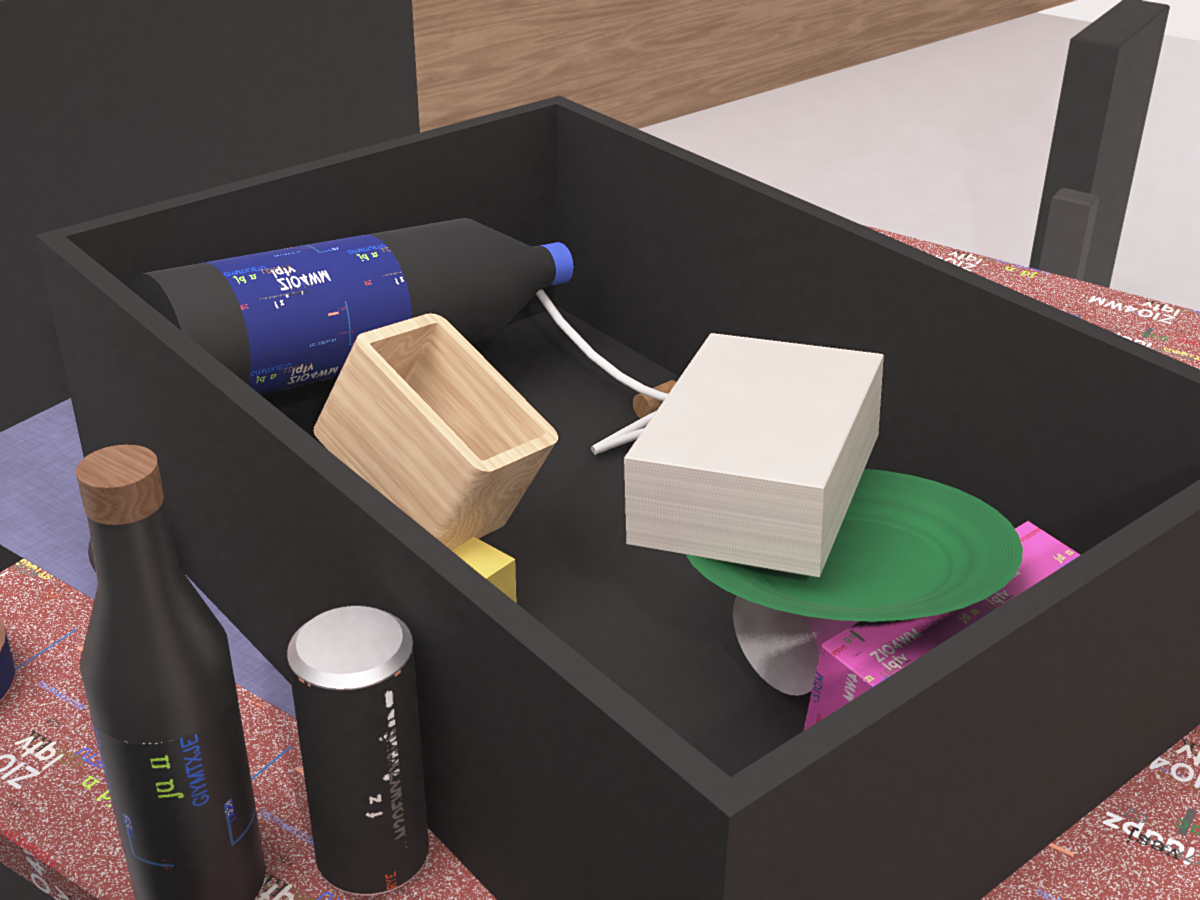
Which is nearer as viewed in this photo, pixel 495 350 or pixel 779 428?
pixel 779 428

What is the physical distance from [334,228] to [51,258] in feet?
0.649

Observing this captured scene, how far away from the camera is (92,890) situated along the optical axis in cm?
68.2

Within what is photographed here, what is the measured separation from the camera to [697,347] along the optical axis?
3.449ft

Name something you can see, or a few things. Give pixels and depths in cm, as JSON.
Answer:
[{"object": "can", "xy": [360, 748], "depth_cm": 62.6}]

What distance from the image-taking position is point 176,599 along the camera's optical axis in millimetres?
588

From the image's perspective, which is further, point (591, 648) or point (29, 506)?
point (29, 506)

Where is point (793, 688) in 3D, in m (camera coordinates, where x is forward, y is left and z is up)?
(0.763, -0.100, -0.124)

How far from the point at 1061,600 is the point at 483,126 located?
0.602 m

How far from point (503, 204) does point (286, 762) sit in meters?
0.490

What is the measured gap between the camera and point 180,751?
0.606 m

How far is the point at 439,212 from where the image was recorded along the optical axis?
1.055m

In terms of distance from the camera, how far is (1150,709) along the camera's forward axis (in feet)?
2.359

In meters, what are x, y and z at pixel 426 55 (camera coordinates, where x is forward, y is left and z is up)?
(3.492, 0.412, 0.936)

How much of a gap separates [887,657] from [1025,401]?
23.7 centimetres

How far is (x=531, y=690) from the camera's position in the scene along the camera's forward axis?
57.7 centimetres

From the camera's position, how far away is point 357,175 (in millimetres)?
997

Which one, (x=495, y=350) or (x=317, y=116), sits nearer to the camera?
(x=495, y=350)
